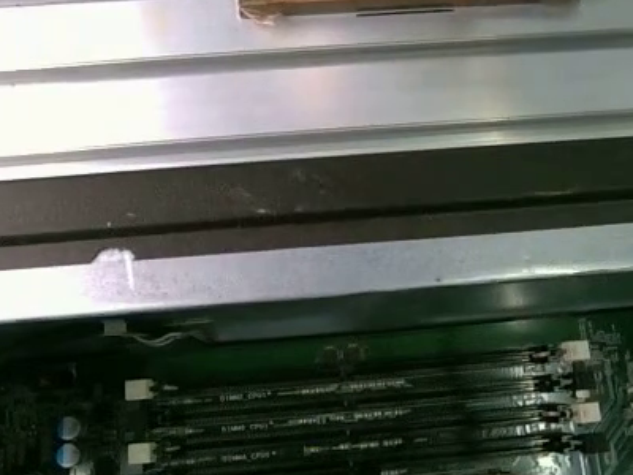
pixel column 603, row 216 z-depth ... 0.08 m
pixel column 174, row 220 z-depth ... 0.08 m
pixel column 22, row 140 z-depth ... 0.26 m
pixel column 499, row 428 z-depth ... 0.22 m
